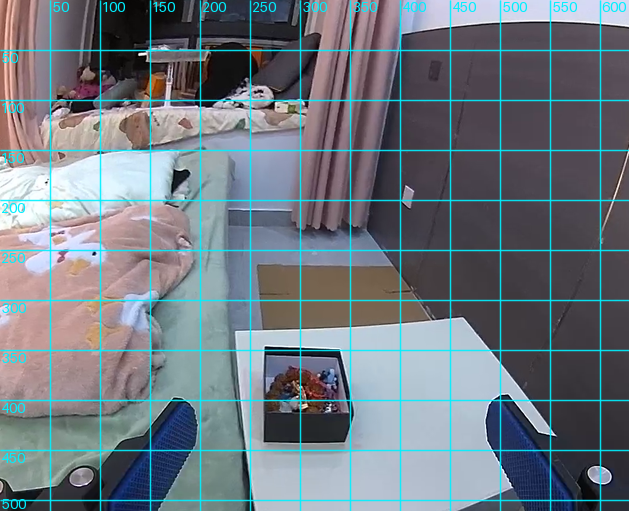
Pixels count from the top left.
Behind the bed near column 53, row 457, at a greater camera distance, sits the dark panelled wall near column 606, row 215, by 0.341 metres.
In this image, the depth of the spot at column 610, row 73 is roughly 0.590 metres.
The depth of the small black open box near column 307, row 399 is 0.435 metres.
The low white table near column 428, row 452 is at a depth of 0.403 metres.
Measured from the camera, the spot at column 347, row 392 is 0.423 metres away.
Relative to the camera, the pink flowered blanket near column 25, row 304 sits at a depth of 0.444 metres.
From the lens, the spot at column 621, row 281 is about 0.606 metres away.
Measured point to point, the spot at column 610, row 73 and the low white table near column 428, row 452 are 0.945 metres apart.
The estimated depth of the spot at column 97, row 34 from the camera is 1.610 metres.
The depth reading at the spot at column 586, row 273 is 0.716 metres.
